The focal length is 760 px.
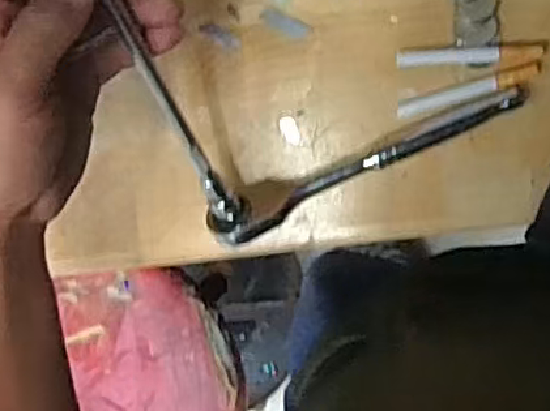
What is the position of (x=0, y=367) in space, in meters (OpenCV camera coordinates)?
(-0.117, 0.069, 0.329)

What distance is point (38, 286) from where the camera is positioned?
1.142ft

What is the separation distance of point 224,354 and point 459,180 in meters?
0.42

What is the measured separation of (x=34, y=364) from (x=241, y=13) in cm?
23.8

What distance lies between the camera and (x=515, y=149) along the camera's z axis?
17.72 inches

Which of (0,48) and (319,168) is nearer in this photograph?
(0,48)

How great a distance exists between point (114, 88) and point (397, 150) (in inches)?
7.00

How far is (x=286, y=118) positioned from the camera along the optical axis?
0.47m

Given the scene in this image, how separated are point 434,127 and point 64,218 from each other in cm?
23.6

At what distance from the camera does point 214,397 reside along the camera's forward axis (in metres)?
0.81

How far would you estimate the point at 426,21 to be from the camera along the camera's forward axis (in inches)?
17.65

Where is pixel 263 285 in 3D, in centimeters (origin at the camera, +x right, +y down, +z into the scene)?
(-1.9, 13.1, 126.8)

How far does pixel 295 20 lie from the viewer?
0.46 m

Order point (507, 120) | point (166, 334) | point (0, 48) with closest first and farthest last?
point (0, 48)
point (507, 120)
point (166, 334)

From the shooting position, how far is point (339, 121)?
460 millimetres

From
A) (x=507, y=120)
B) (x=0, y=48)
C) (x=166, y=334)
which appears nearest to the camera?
(x=0, y=48)

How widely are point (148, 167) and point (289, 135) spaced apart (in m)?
0.09

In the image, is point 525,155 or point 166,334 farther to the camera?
point 166,334

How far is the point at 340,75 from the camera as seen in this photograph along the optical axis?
0.46 meters

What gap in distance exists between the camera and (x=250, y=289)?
126.5 centimetres

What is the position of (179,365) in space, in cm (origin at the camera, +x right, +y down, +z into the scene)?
(-10.1, 16.9, 81.4)

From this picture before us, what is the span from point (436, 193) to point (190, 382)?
0.44 metres

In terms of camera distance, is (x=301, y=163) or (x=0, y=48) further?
(x=301, y=163)
